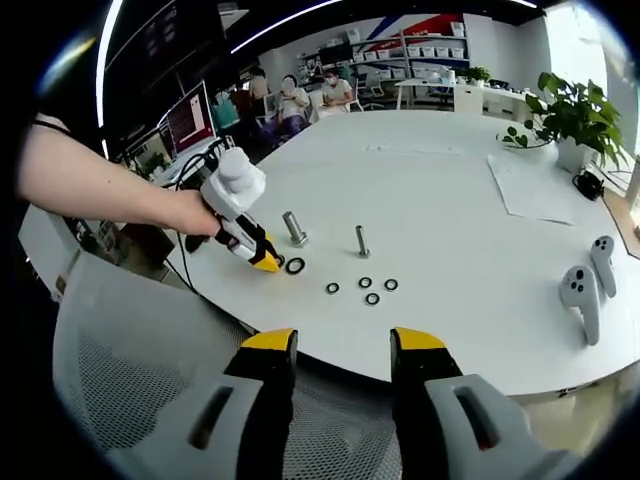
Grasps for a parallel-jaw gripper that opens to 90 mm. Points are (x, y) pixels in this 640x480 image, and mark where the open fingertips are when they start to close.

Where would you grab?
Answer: [[284, 234], [303, 224]]

